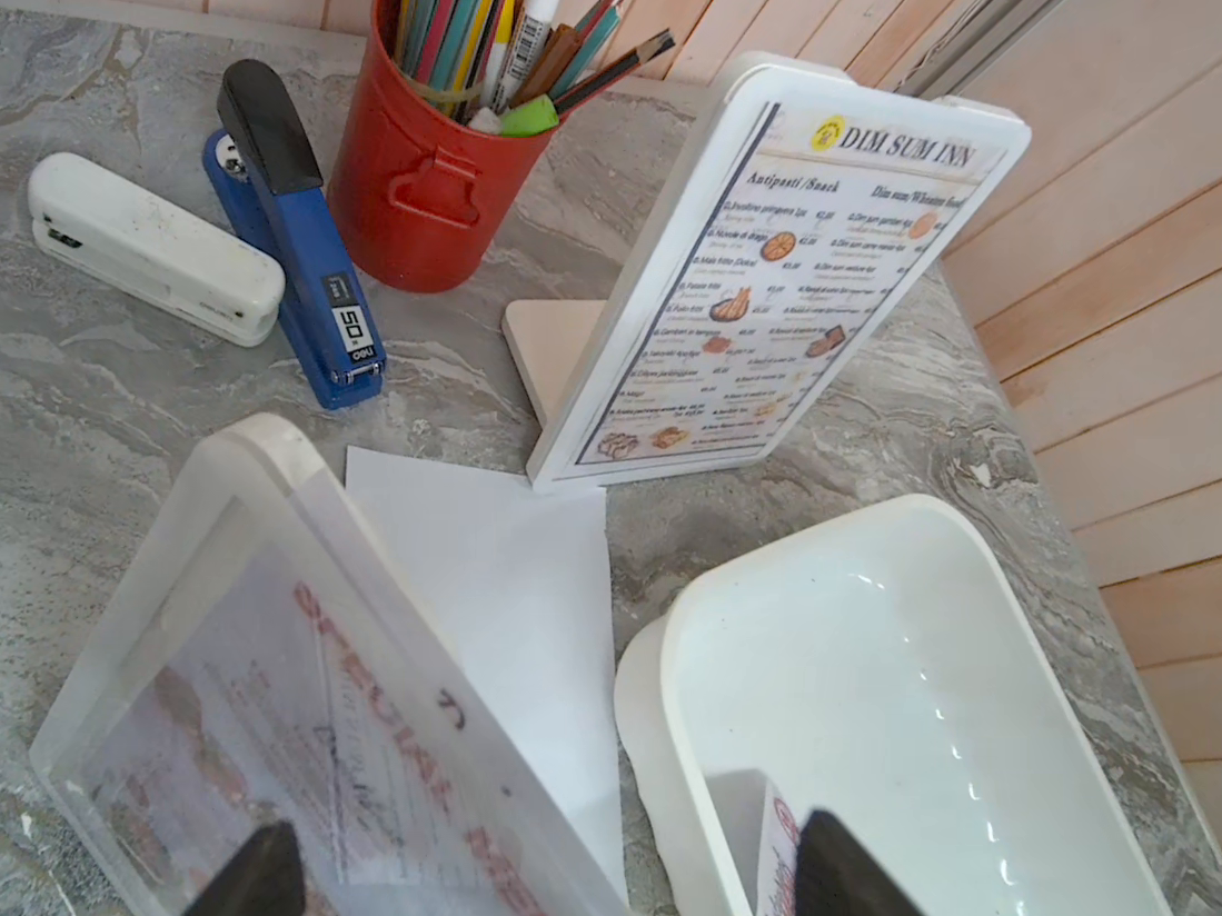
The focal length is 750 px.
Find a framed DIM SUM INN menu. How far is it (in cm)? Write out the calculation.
Pixel: (827, 183)
Endpoints: (544, 485), (898, 95)
Size in the image = sqrt((898 - 544)**2 + (485 - 95)**2) = 527 px
Real size ~ 21.9 cm
Depth = focal length * real size / size in the image = 750 * 21.9 / 527 = 31.2 cm
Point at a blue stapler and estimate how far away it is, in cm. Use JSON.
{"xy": [257, 156], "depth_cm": 33.2}
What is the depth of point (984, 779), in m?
0.422
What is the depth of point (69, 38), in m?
0.369
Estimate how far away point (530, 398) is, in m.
0.394
